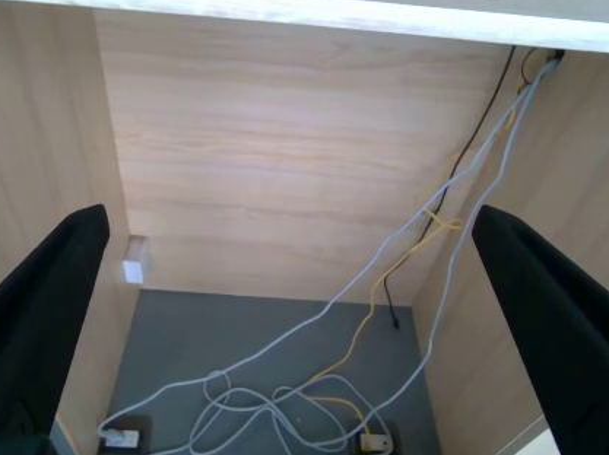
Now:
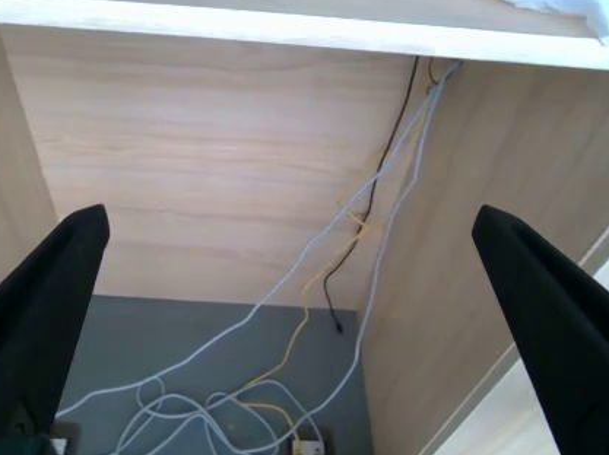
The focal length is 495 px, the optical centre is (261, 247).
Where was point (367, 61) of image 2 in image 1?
[457, 61]
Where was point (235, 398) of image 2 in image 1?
[301, 392]
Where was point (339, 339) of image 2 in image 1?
[397, 334]
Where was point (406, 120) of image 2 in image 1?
[490, 119]
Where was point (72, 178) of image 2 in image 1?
[148, 174]
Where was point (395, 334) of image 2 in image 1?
[468, 330]
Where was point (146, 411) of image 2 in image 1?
[215, 405]
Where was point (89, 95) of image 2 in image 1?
[177, 92]
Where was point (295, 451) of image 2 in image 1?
[364, 444]
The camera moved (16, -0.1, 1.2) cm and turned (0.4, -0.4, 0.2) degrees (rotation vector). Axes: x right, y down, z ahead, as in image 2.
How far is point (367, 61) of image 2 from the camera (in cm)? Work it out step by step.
Match in image 1: (457, 61)
Lens distortion: small
Corrected for the turn = (457, 61) rotated by (-0.4, 0.4, -0.2) degrees = (460, 64)
Parallax in x = 460 − 367 = 93 px
Pixels from centre = 460 − 261 = 199 px
Depth = (focal length × move right − pixels from centre × move ahead) / parallax = (495 × 16 − 199 × 1.2) / 93 = (7920 − 238.8) / 93 = 7681.2 / 93 = 82.6 cm
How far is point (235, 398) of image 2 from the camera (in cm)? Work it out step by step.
Match in image 1: (301, 392)
Lens distortion: small
Corrected for the turn = (301, 392) rotated by (-0.4, 0.4, -0.2) degrees = (305, 396)
Parallax in x = 305 − 235 = 70 px
Pixels from centre = 305 − 261 = 44 px
Depth = (focal length × move right − pixels from centre × move ahead) / parallax = (495 × 16 − 44 × 1.2) / 70 = (7920 − 52.8) / 70 = 7867.2 / 70 = 112.4 cm
